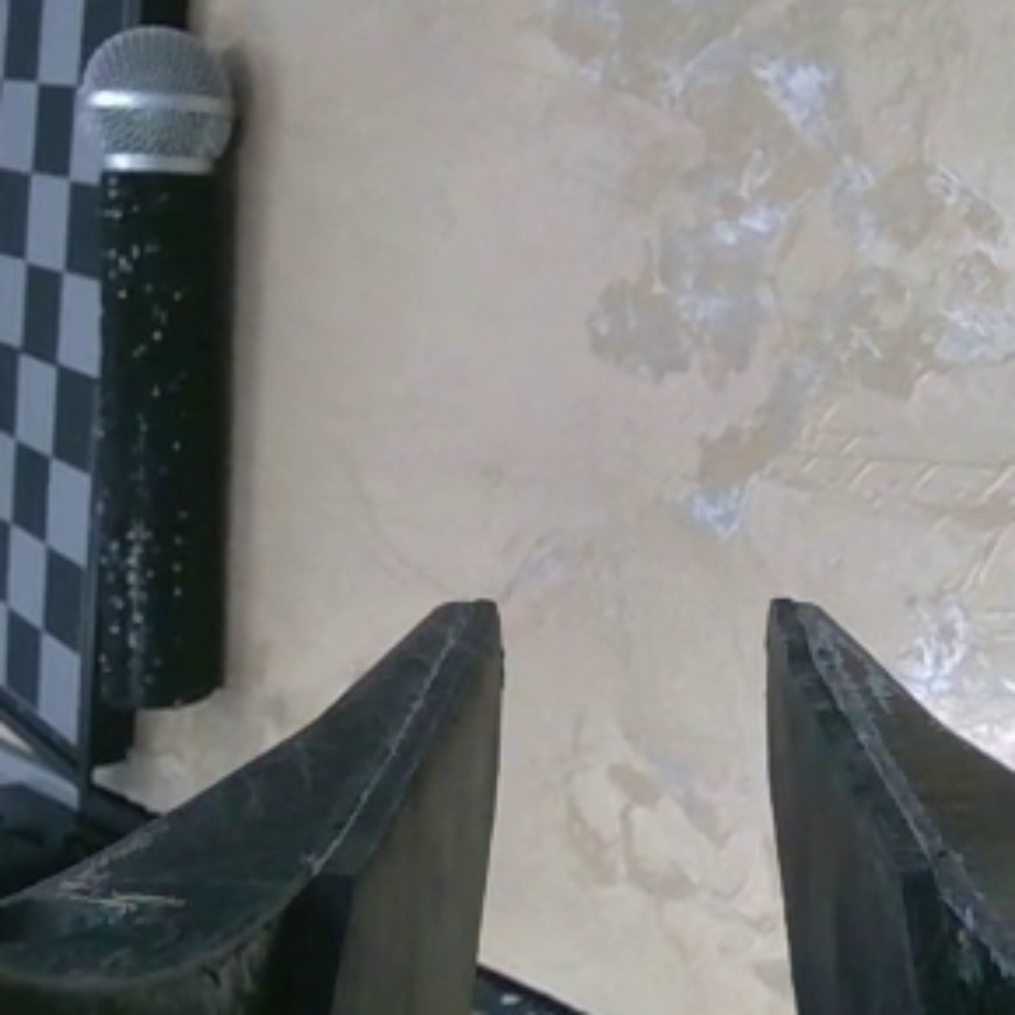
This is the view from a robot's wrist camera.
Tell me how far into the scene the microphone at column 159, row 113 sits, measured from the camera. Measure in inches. 19.5
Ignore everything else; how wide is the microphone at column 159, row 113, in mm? 43
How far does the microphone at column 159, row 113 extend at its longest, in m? 0.229
